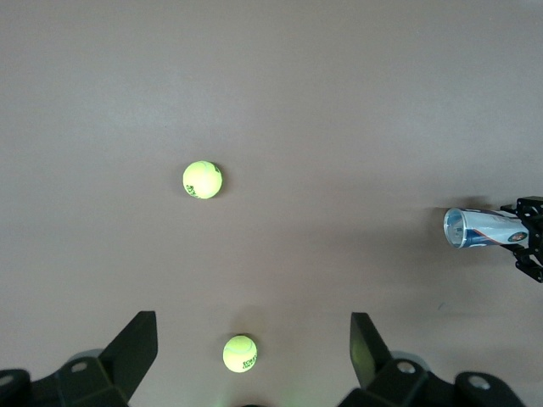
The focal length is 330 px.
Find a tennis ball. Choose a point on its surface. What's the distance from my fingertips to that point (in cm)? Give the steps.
Where the fingertips would meet: pixel (253, 331), depth ≈ 16.4 cm
Tennis ball: pixel (202, 177), depth ≈ 56.5 cm
Ahead = object depth - fingertip depth = 56.5 - 16.4 = 40.1 cm
Right of the fingertips ≈ -11.3 cm
Down from the fingertips ≈ -11.3 cm
Distance = √(ahead² + right² + down²) = √(40.1² + (-11.3)² + (-11.3)²) = 43.2 cm
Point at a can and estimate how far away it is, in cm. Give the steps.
Pixel: (470, 228)
Opposite edges: (486, 210), (486, 245)
Size in the image = 245 - 210 = 35 px
Real size ≈ 5.9 cm
Distance from the camera = focal length · real size / size in the image = 330 · 5.9 / 35 = 55.6 cm
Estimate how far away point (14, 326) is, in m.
0.68
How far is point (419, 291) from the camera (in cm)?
67.4
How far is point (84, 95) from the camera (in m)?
0.59
